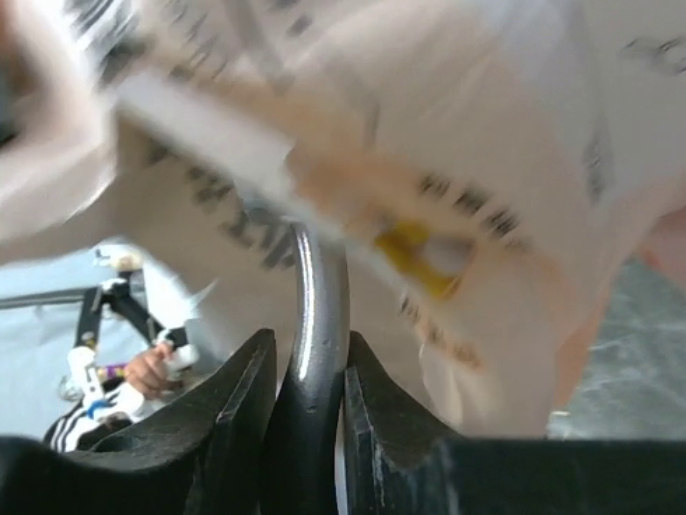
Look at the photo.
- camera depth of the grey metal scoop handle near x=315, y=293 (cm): 11.7
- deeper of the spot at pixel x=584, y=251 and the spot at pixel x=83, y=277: spot at pixel x=83, y=277
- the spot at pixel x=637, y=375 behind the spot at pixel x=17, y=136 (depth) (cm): 10.7
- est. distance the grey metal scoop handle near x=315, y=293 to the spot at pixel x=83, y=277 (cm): 270.7
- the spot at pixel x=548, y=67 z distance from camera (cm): 8.2
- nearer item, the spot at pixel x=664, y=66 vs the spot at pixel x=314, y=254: spot at pixel x=664, y=66
